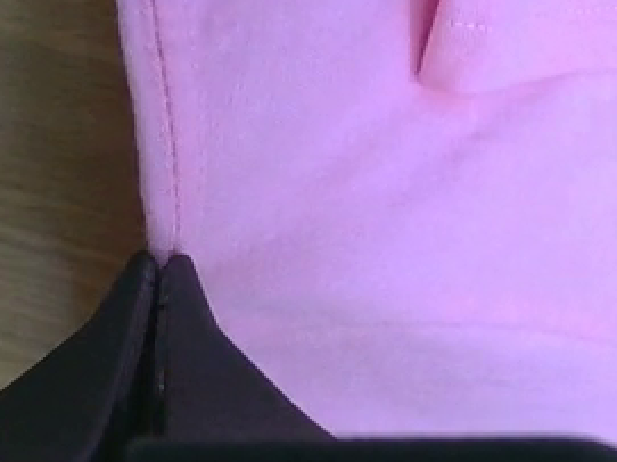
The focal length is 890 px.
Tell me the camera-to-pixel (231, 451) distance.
0.034m
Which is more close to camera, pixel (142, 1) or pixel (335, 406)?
Pixel (142, 1)
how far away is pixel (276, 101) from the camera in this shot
0.179m
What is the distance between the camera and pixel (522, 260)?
0.213m
